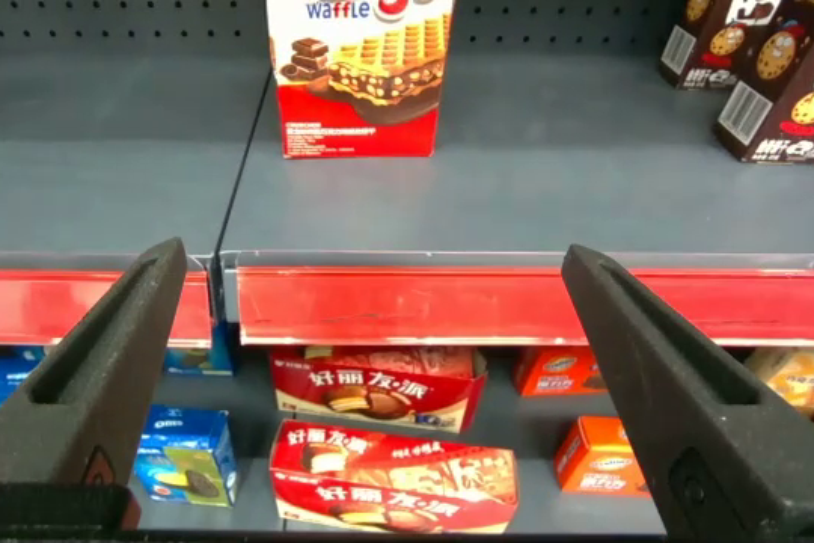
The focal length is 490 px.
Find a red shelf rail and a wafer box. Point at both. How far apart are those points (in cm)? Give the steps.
Red shelf rail: pixel (389, 302), depth ≈ 26.4 cm
Wafer box: pixel (361, 76), depth ≈ 29.7 cm
Gap in the image plane ≈ 13.7 cm
Depth gap = 29.7 - 26.4 = 3.3 cm
Straight-line distance = √(gap in the image plane² + depth gap²) = √(13.7² + 3.3²) = 14.1 cm
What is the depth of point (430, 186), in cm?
30.8
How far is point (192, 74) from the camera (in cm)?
43.7
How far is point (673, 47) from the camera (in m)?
0.42
